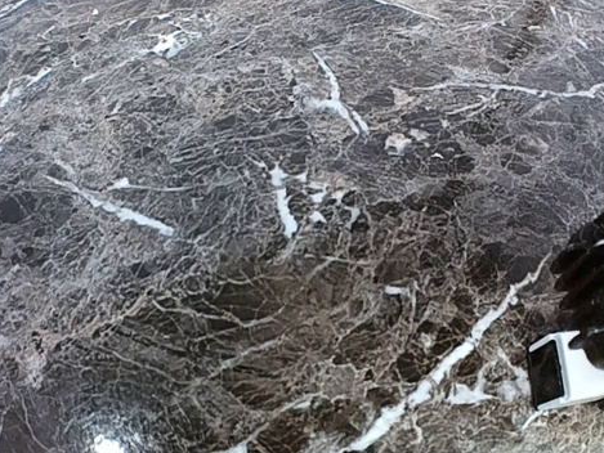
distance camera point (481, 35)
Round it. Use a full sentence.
In camera coordinates, point (481, 35) has a depth of 28 centimetres.
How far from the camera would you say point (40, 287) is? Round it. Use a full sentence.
The camera depth at point (40, 287) is 18 centimetres.
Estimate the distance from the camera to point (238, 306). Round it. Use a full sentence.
In camera coordinates, point (238, 306) has a depth of 18 centimetres.
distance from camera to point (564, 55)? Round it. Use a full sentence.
Along the camera's viewing axis, point (564, 55) is 28 centimetres out.
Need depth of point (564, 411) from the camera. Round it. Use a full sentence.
The picture puts point (564, 411) at a depth of 16 centimetres.
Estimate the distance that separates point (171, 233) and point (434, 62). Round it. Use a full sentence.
Point (171, 233) and point (434, 62) sit about 19 centimetres from each other.
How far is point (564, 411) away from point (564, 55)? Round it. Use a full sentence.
The distance of point (564, 411) from point (564, 55) is about 26 centimetres.
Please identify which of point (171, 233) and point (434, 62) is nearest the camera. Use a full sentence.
The nearer to the camera, of point (171, 233) and point (434, 62), is point (171, 233).
